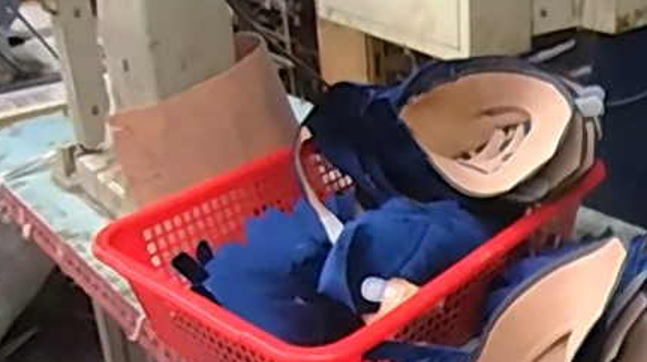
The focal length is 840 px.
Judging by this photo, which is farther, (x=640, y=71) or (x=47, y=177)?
(x=640, y=71)

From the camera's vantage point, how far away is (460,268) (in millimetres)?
661

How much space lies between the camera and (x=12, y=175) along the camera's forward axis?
1.218 meters

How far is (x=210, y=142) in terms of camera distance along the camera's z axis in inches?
36.16

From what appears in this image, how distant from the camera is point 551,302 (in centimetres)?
56.0

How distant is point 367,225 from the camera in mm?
702

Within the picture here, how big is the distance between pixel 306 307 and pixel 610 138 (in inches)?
39.36

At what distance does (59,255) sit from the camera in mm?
1058

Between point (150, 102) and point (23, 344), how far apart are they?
122.4cm

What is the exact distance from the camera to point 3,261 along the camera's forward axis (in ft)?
5.475

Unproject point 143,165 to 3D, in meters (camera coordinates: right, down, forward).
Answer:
(-0.186, -0.017, 0.904)

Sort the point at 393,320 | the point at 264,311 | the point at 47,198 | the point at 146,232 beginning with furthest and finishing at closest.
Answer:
the point at 47,198 > the point at 146,232 > the point at 264,311 > the point at 393,320

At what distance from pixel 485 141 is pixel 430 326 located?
253 millimetres

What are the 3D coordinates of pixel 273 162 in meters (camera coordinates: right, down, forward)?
(-0.051, -0.020, 0.893)

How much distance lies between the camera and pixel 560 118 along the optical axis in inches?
27.69

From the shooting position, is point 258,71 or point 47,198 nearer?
point 258,71

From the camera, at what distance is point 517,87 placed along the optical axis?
2.804 feet

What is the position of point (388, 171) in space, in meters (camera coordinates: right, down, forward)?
(0.064, -0.010, 0.813)

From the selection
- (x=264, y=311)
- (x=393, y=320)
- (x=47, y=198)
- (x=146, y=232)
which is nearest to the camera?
(x=393, y=320)

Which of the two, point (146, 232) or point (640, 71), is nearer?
point (146, 232)

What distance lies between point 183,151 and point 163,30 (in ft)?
0.417

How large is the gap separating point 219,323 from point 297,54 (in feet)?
6.682

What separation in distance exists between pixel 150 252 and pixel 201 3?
255 millimetres
